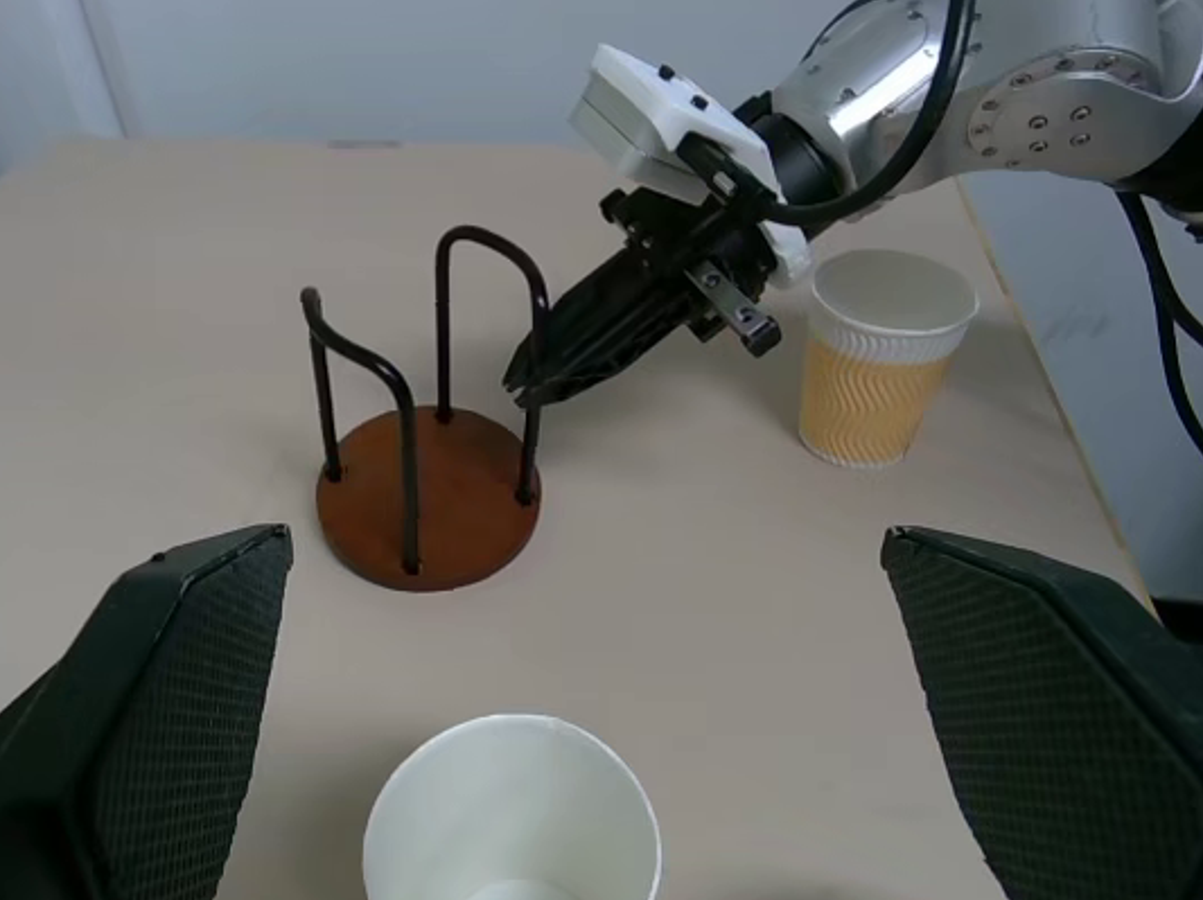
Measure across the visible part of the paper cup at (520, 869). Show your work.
True size ≈ 7.8 cm
Endpoints: (364, 869), (660, 869)
Size in the image = 660 − 364 = 296 px
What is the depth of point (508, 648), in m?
0.348
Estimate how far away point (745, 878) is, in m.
0.286
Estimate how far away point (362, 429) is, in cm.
44.1
